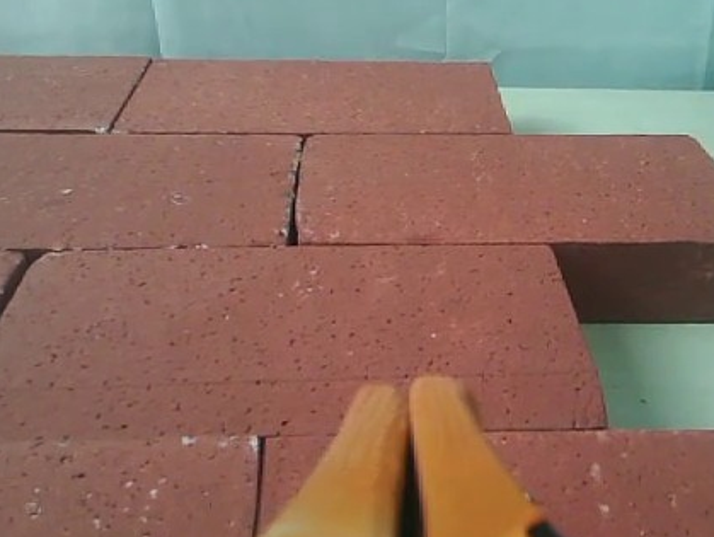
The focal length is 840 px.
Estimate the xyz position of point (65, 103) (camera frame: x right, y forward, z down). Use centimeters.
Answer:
(-17.6, 52.3, -10.1)

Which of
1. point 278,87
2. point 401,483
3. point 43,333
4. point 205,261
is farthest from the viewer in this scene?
point 278,87

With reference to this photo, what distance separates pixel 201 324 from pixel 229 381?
0.037m

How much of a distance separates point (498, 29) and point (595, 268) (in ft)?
1.086

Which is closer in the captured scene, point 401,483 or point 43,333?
point 401,483

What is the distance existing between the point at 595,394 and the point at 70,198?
10.75 inches

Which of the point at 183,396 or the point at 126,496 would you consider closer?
the point at 126,496

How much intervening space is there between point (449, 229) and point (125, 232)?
153 millimetres

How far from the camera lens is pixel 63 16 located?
0.699 metres

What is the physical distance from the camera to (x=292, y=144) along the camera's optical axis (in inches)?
18.93

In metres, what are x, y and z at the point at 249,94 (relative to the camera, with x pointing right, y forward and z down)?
(-0.068, 0.536, -0.111)

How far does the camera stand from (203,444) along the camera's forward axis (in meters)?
0.288

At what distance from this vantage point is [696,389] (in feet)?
1.263

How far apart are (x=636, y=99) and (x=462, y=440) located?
0.610 m

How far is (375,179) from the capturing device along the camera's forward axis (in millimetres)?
444

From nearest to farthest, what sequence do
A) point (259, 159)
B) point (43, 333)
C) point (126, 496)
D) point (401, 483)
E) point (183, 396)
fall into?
point (401, 483) → point (126, 496) → point (183, 396) → point (43, 333) → point (259, 159)

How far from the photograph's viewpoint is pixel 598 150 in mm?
471

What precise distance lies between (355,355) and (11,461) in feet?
0.401

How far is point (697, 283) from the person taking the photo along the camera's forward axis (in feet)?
1.340

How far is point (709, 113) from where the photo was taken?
629 millimetres

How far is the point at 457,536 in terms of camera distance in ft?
0.260

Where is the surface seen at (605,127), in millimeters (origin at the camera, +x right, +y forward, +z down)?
(185, 610, -105)

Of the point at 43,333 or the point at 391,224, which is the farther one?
the point at 391,224
